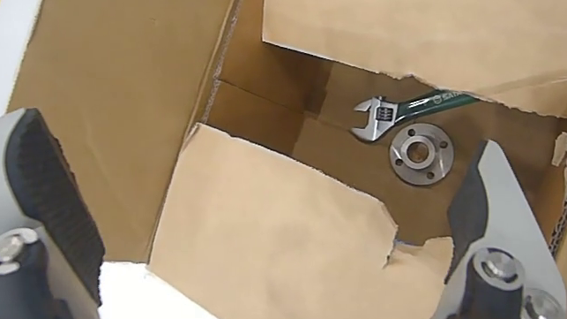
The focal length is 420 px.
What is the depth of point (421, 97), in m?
0.389
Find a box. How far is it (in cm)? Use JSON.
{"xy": [285, 225], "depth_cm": 26.4}
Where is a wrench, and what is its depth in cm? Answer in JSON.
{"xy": [387, 115], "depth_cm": 40.0}
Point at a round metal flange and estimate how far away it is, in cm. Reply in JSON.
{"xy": [422, 154], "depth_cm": 38.1}
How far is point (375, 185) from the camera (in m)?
0.404
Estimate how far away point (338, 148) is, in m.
0.427
